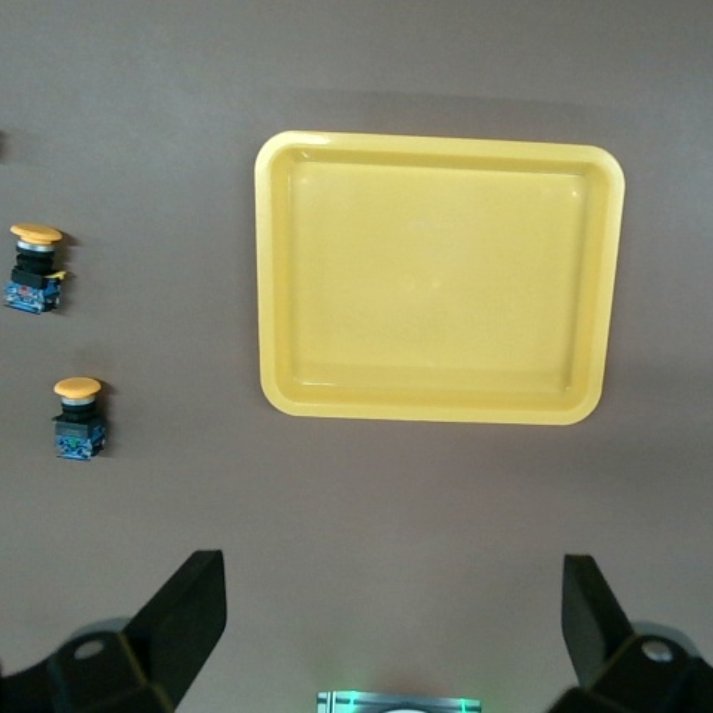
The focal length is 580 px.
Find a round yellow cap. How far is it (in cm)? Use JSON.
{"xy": [34, 233], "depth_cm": 51.7}
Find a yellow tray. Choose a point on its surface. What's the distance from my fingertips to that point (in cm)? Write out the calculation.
Where the fingertips would meet: at (401, 568), depth ≈ 16.4 cm
Yellow tray: at (437, 271), depth ≈ 56.1 cm
Ahead = object depth - fingertip depth = 56.1 - 16.4 = 39.7 cm
Right of the fingertips ≈ 0.9 cm
Down from the fingertips ≈ -14.5 cm
Distance = √(ahead² + right² + down²) = √(39.7² + 0.9² + (-14.5)²) = 42.3 cm
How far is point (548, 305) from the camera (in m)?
0.571
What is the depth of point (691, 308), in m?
0.574
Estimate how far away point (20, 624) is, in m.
0.647
